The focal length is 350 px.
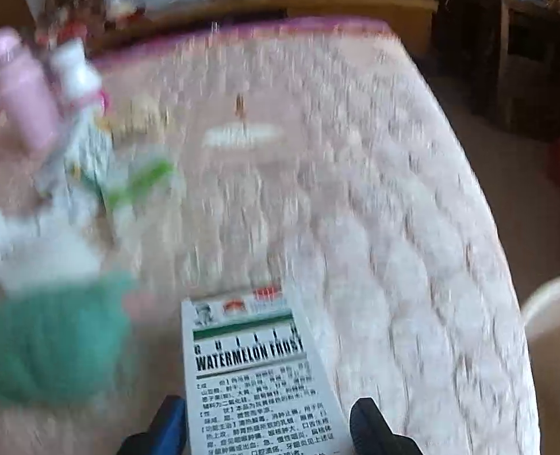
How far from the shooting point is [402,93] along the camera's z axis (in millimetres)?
332

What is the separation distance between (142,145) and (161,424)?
0.930 feet

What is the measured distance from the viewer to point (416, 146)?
263 millimetres

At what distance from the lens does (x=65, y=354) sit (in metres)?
0.119

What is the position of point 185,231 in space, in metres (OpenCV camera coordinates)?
(-0.060, 0.001, 0.222)

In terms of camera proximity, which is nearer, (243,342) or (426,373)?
(243,342)

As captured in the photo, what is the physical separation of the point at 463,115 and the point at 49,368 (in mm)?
1378

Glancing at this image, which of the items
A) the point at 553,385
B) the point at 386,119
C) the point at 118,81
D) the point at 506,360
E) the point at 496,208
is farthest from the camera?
the point at 496,208

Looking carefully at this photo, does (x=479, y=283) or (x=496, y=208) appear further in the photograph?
(x=496, y=208)

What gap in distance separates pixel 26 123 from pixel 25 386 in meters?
0.343

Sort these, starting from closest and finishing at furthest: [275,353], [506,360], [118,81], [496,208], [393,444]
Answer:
[393,444], [275,353], [506,360], [118,81], [496,208]

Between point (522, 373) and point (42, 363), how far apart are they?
22.7 cm

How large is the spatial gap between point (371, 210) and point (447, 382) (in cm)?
11.4

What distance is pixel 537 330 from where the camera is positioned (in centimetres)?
30.5

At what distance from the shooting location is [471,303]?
16.5 centimetres

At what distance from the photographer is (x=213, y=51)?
0.491 m

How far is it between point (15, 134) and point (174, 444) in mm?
601

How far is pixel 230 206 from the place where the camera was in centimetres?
23.2

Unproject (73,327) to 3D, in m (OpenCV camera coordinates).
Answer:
(-0.083, 0.036, 0.120)

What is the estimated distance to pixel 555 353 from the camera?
316 millimetres

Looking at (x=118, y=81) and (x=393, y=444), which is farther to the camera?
(x=118, y=81)

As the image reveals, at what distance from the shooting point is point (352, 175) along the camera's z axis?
242 millimetres

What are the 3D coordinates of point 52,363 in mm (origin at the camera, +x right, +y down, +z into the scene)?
(-97, 53, 119)
